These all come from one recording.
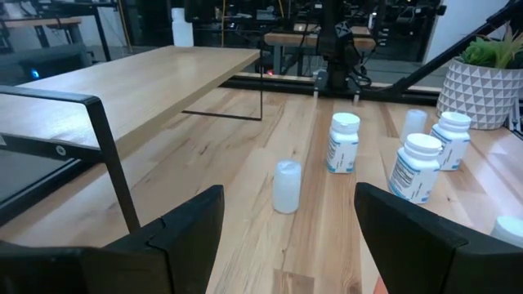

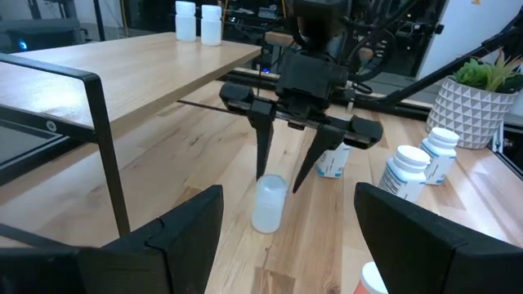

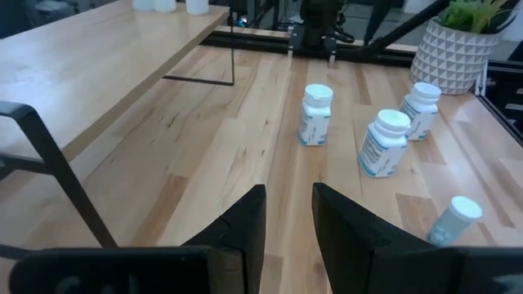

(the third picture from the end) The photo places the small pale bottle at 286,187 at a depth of 311 millimeters.
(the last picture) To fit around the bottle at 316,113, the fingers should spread 42 millimeters.
